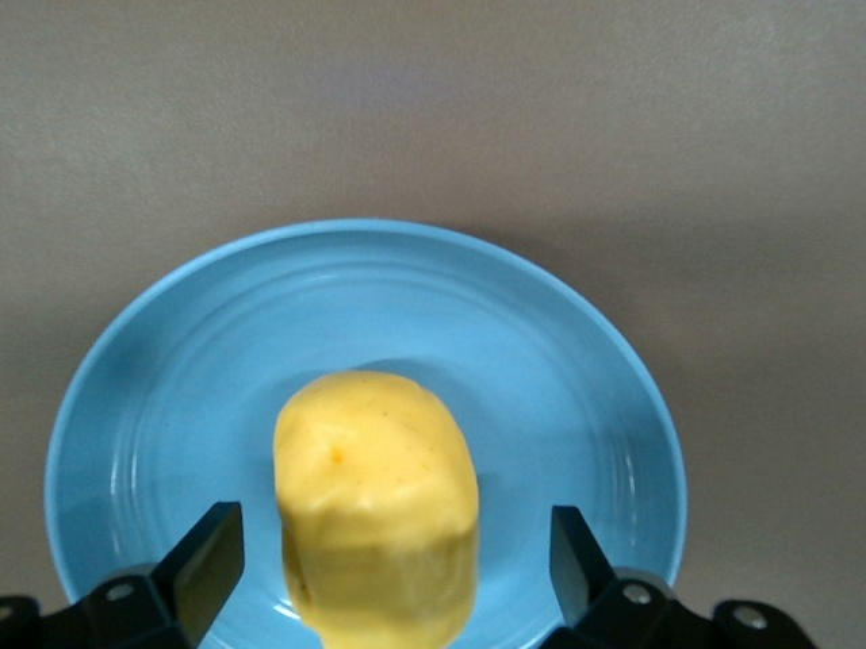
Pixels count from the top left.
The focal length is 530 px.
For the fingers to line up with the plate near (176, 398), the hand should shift 73 mm left.
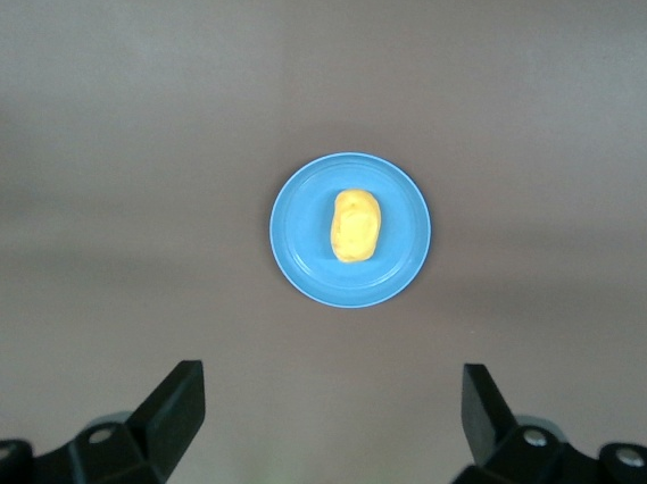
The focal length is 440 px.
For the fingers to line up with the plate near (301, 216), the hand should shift 67 mm left.
